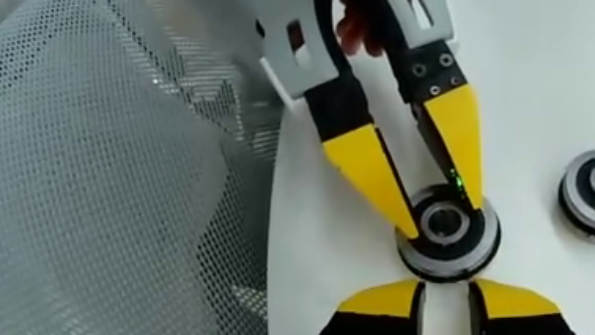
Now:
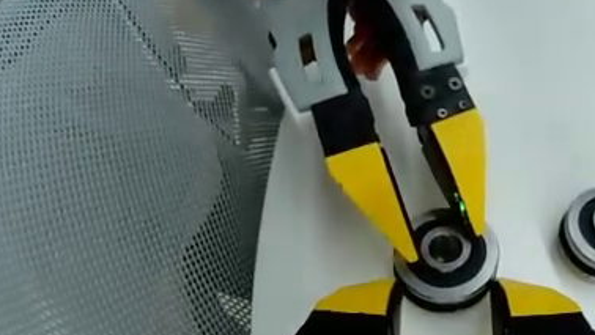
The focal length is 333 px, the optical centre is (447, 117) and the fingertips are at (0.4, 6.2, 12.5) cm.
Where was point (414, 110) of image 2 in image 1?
[407, 88]
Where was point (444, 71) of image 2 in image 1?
[435, 48]
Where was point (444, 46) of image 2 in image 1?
[433, 22]
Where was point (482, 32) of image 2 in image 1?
[473, 8]
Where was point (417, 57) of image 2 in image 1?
[407, 35]
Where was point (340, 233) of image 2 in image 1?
[344, 217]
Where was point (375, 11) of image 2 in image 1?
out of view
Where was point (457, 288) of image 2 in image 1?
[457, 260]
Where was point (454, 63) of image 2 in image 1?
[444, 40]
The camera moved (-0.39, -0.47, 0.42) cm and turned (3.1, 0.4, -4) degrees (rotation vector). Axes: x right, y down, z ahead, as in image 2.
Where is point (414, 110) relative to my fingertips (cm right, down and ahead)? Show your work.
Same point in image 1: (407, 88)
Lens distortion: small
With the camera's turn undone = (407, 88) rotated by (-3.1, -0.4, 4) degrees = (406, 103)
Parallax in x = 406 - 414 = -8 px, too small to triangulate
Estimated depth ≈ 13.1 cm
Right of the camera = (x - centre x) × depth / focal length = (414 - 447) × 13.1 / 333 = -1.3 cm
Down from the camera = (y - centre y) × depth / focal length = (110 - 117) × 13.1 / 333 = -0.3 cm
Offset = (right, down, depth) - fingertips = (-1.3, -0.3, 13.1) - (0.4, 6.2, 12.5) = (-1.7, -6.5, 0.6) cm
Between the fingers? no
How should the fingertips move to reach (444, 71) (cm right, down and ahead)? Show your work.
Same point in image 1: (435, 48)
Lens distortion: small
With the camera's turn undone = (435, 48) rotated by (-3.1, -0.4, 4) degrees = (437, 66)
Parallax in x = 437 - 444 = -7 px, too small to triangulate
Estimated depth ≈ 13.2 cm
Right of the camera = (x - centre x) × depth / focal length = (444 - 447) × 13.2 / 333 = -0.1 cm
Down from the camera = (y - centre y) × depth / focal length = (71 - 117) × 13.2 / 333 = -1.8 cm
Offset = (right, down, depth) - fingertips = (-0.1, -1.8, 13.2) - (0.4, 6.2, 12.5) = (-0.5, -8.0, 0.7) cm
Between the fingers? no
